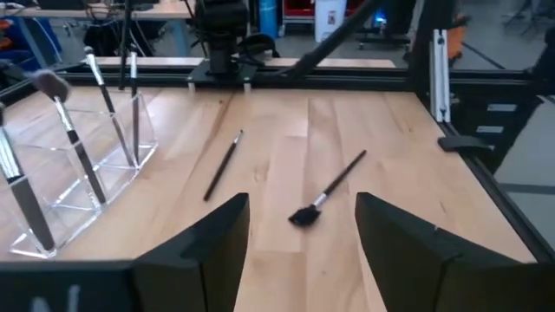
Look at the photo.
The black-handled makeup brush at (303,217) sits one hundred seventy millimetres from the gripper's fingertips.
